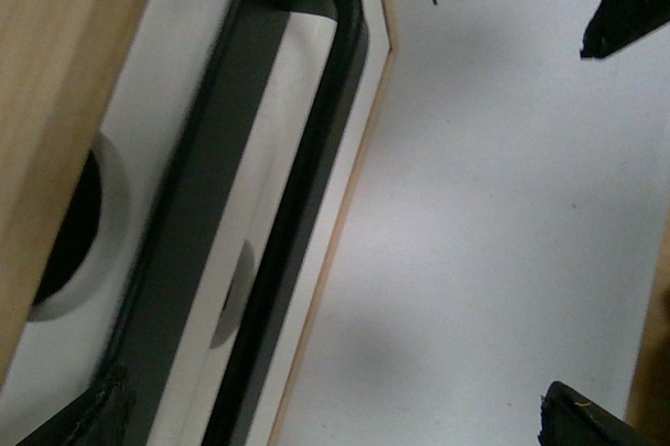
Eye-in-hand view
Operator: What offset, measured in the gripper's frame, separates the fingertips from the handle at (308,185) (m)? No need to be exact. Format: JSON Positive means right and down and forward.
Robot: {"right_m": 0.00, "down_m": -0.02, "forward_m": 0.04}
